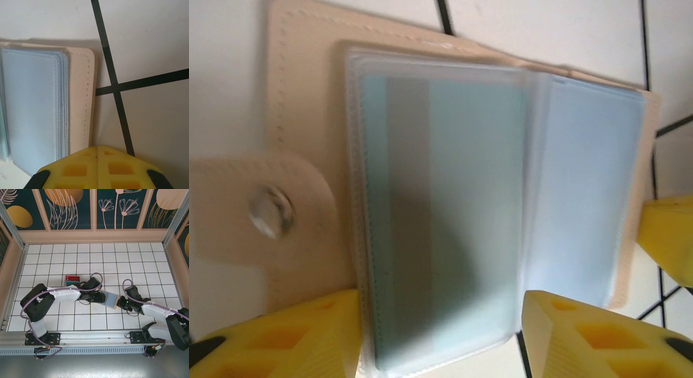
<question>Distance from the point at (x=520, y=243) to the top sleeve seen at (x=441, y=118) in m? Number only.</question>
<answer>0.054</answer>
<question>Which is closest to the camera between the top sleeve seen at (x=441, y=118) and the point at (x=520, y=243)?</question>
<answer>top sleeve seen at (x=441, y=118)</answer>
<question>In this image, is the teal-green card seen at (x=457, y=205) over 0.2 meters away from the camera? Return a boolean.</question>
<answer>false</answer>
